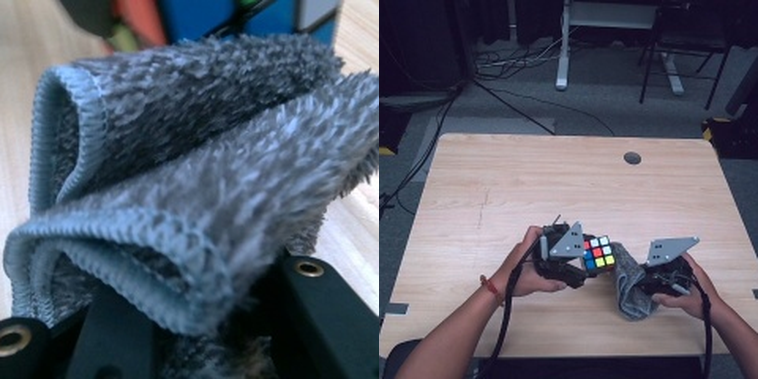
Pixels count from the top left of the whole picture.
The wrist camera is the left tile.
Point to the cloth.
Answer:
[207,185]

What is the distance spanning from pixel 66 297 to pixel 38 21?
0.863 ft

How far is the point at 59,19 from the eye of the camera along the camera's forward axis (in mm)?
271

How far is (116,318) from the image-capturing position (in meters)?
0.061

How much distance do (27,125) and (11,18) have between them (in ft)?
0.411

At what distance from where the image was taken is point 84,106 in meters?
0.061

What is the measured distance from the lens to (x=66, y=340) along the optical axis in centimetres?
6.5

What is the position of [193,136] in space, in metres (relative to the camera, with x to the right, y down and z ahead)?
(0.001, -0.012, 0.080)

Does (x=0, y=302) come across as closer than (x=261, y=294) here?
No

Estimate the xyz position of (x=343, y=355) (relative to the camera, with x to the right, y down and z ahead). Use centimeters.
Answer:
(2.3, 2.5, 5.3)

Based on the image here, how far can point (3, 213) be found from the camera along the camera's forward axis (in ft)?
0.587

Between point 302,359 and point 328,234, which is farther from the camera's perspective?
point 328,234

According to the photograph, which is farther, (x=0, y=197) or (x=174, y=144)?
(x=0, y=197)

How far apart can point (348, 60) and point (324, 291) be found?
226mm

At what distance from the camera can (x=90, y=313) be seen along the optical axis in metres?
0.062

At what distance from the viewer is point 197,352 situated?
0.080 meters

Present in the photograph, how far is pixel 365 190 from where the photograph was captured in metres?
0.191

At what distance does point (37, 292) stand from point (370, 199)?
0.558 ft
